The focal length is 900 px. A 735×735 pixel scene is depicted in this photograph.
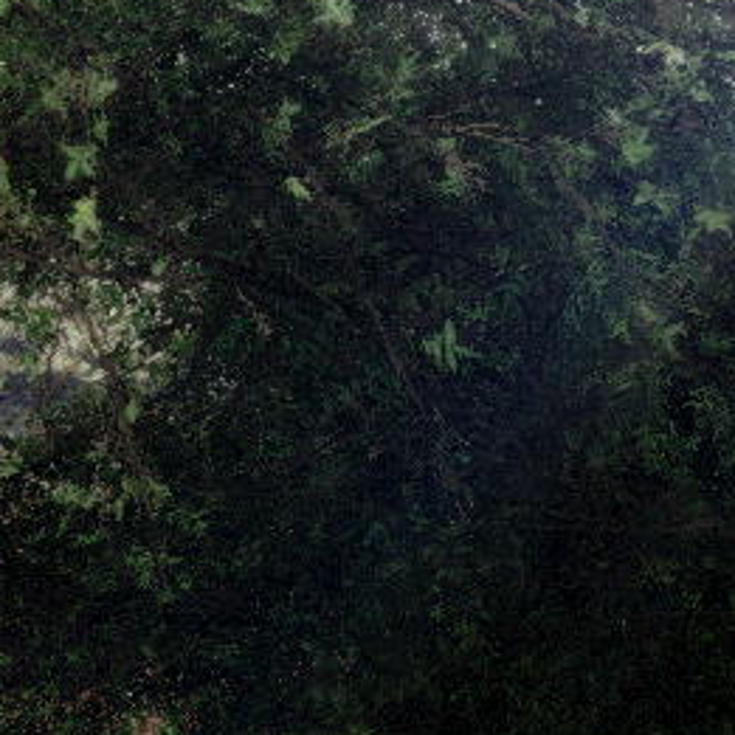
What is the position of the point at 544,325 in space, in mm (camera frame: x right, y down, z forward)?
(396, -108, 1996)

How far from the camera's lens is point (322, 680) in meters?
2.68

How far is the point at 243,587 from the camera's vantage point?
3.72 metres

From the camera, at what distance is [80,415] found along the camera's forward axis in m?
6.42

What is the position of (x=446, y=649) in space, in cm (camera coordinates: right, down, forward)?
(28, 89, 332)

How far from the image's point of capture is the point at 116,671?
3100 millimetres

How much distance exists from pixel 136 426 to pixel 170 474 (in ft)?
1.49

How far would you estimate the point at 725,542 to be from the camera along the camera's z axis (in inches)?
90.3

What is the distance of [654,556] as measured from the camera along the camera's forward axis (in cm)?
221

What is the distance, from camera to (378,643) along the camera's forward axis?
293 cm

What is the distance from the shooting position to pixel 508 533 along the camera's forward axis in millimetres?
2637

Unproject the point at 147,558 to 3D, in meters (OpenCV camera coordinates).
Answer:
(-0.34, 0.28, 1.56)

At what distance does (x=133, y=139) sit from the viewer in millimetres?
1773
